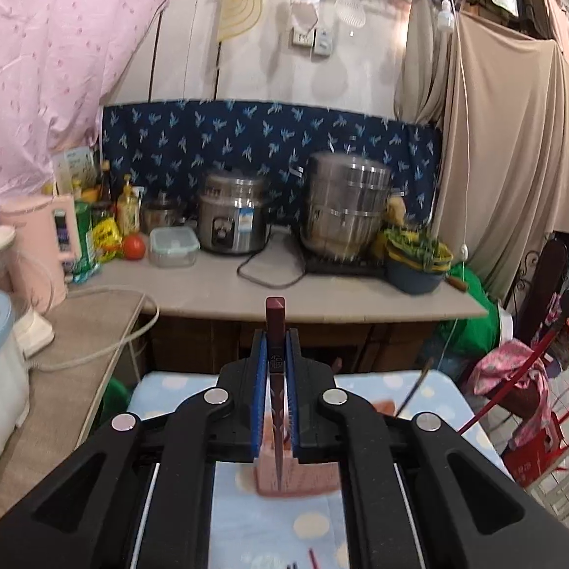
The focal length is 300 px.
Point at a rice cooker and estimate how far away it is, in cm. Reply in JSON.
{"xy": [232, 220], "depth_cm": 93.1}
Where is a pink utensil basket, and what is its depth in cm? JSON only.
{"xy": [314, 478], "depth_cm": 32.1}
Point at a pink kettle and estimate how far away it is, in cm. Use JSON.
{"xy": [51, 245], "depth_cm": 54.3}
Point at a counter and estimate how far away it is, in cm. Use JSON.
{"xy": [324, 304], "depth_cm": 79.9}
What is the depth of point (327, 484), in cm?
33.6
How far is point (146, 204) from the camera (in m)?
1.07
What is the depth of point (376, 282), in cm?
95.3
